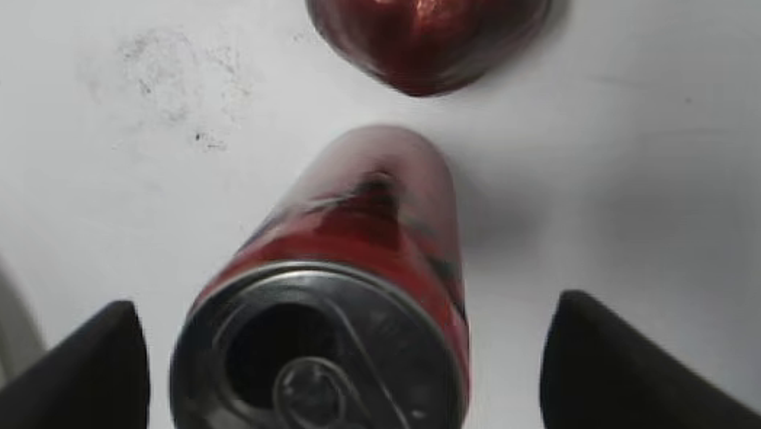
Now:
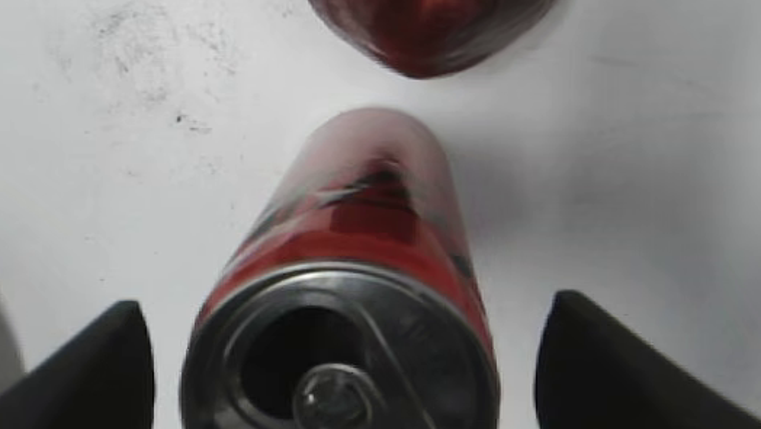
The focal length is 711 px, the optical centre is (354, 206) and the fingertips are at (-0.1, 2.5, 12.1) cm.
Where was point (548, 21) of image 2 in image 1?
[544, 42]
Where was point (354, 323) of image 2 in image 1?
[330, 320]
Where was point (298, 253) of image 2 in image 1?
[280, 254]
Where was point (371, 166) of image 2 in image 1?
[363, 178]
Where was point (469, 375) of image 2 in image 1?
[437, 371]
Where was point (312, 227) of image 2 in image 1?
[296, 230]
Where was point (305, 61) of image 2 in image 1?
[316, 82]
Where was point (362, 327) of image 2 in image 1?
[336, 323]
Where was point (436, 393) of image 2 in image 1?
[405, 387]
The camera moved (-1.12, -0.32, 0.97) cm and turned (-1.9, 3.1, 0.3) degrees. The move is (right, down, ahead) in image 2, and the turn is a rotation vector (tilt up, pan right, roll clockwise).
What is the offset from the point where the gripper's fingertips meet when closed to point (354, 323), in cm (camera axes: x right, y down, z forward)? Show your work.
Same point in image 1: (330, 320)
Lens distortion: small
Corrected for the turn = (330, 320) rotated by (1.9, -3.1, -0.3) degrees = (292, 296)
Shift in x = 292 - 354 = -62 px
Pixels from centre = 292 - 354 = -62 px
Depth = (focal length · move right - pixels from centre · move ahead) / shift = (711 · (-1.12) - (-62) · 0.97) / (-62) = (-796.32 - (-60.14)) / (-62) = -736.18 / (-62) = 11.9 cm
Right of the camera = (x - centre x) · depth / focal length = (354 - 354) · 11.9 / 711 = 0.0 cm
Down from the camera = (y - centre y) · depth / focal length = (323 - 206) · 11.9 / 711 = 2.0 cm
From the fingertips = (right, down, depth) - fingertips = (0.0, 2.0, 11.9) - (-0.1, 2.5, 12.1) = (0.1, -0.5, -0.2) cm
If I closed now, would that point be between the fingertips? yes
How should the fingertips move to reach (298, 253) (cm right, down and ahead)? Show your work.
Same point in image 1: (280, 254)
Lens distortion: small
Corrected for the turn = (280, 254) rotated by (1.9, -3.1, -0.3) degrees = (241, 231)
Shift in x = 241 - 298 = -57 px
Pixels from centre = 241 - 354 = -113 px
Depth = (focal length · move right - pixels from centre · move ahead) / shift = (711 · (-1.12) - (-113) · 0.97) / (-57) = (-796.32 - (-109.61)) / (-57) = -686.71 / (-57) = 12.0 cm
Right of the camera = (x - centre x) · depth / focal length = (298 - 354) · 12.0 / 711 = -0.9 cm
Down from the camera = (y - centre y) · depth / focal length = (253 - 206) · 12.0 / 711 = 0.8 cm
From the fingertips = (right, down, depth) - fingertips = (-0.9, 0.8, 12.0) - (-0.1, 2.5, 12.1) = (-0.8, -1.7, -0.1) cm
If I closed now, would that point be between the fingertips? maybe
